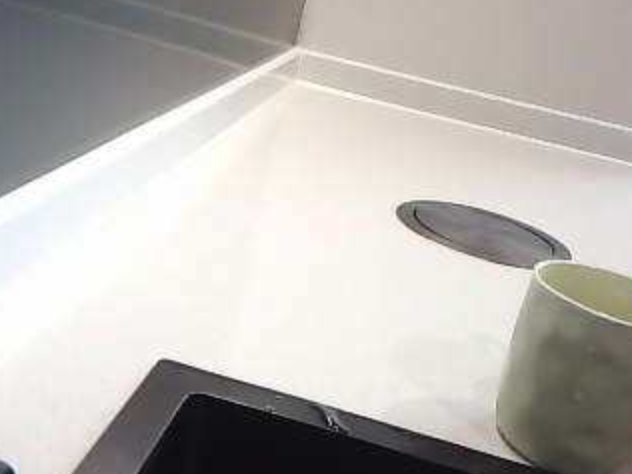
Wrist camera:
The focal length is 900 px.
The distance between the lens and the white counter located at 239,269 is 65 cm.
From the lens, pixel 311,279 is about 67 cm away.
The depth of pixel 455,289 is 71 cm.
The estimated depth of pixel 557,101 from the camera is 134 cm.
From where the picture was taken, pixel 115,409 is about 45 cm away.
